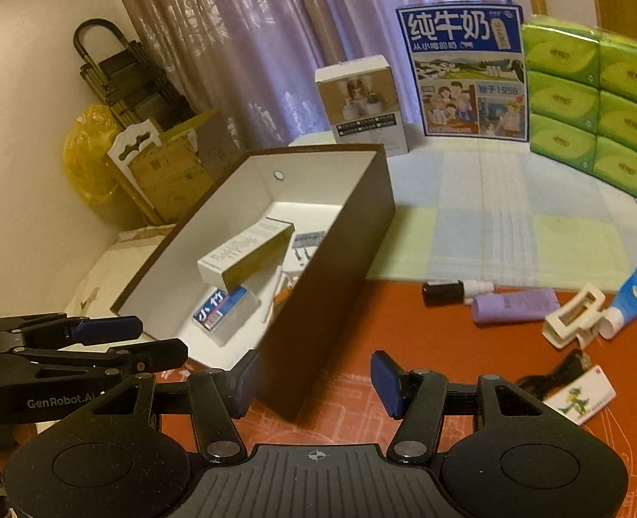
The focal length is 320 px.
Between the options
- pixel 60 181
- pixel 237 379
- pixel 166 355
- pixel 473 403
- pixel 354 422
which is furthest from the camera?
pixel 60 181

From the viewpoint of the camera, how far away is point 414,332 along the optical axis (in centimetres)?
33.4

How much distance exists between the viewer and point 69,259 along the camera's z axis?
1.243 meters

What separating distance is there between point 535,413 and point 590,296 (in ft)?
1.032

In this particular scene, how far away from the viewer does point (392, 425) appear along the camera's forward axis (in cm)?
26.9

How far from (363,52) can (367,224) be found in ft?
4.125

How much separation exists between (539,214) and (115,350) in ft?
1.665

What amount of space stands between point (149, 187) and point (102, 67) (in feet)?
2.836

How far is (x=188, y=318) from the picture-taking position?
1.486 feet

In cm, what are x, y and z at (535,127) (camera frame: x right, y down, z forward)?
(38.2, -24.1, 43.3)

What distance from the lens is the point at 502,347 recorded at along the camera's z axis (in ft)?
0.928

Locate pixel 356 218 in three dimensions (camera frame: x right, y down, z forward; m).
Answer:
(0.043, -0.045, 0.358)

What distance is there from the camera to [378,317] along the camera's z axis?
364 mm

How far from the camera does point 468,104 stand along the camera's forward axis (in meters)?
0.510

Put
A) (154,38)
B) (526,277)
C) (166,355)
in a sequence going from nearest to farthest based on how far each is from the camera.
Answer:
(166,355) → (526,277) → (154,38)

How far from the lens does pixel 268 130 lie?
175.6cm

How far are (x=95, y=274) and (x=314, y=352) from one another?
59.14 inches

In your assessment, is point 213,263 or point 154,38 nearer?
point 213,263

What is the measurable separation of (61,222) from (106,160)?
1.331 feet

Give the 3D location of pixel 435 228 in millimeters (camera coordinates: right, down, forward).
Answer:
(165, -45, 428)

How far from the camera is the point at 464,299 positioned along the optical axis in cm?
33.5

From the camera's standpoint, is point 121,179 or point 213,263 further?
point 121,179

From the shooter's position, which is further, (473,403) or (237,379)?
(237,379)
